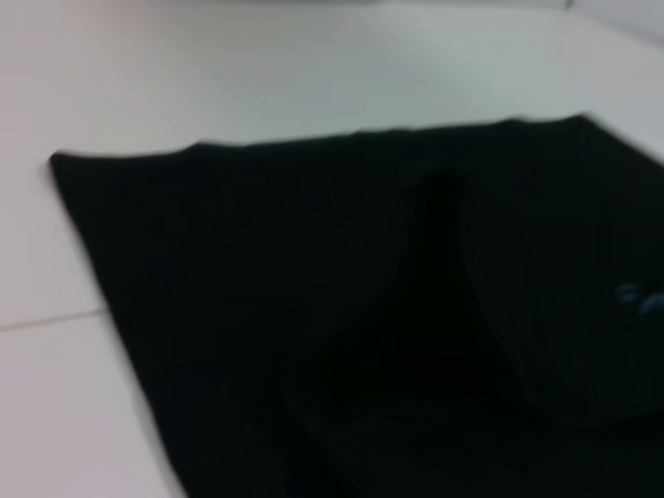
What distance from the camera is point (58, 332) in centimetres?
30.8

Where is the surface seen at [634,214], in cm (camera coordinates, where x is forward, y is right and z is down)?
(49.2, 23.8, -3.0)

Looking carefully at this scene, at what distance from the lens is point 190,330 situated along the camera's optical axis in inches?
12.41

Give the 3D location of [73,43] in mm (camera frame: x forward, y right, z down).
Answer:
(604, -238, -199)

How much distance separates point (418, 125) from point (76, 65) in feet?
1.012

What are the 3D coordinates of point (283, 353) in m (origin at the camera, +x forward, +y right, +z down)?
(0.311, -0.020, 0.050)

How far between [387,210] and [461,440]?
0.192 m

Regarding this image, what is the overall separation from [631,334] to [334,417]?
196 millimetres

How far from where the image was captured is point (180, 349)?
30.5 cm

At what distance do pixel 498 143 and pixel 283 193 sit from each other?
227mm

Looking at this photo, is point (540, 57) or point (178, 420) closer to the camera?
point (178, 420)

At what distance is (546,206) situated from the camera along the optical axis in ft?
1.581

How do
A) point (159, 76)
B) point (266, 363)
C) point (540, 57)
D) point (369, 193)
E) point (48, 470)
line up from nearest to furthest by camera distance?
point (48, 470) < point (266, 363) < point (369, 193) < point (159, 76) < point (540, 57)

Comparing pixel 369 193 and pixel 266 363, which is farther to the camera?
pixel 369 193

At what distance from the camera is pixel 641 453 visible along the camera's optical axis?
0.976ft

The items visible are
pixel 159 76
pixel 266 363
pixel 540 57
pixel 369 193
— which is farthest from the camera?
pixel 540 57

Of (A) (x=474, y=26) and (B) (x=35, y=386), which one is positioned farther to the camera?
(A) (x=474, y=26)

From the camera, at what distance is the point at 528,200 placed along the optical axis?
19.17 inches

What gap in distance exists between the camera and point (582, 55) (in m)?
0.840

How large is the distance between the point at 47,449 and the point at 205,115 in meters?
0.331

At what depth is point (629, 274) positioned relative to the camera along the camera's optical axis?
42.3cm

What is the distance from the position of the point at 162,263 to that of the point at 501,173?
0.292 meters

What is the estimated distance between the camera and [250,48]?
0.674 m
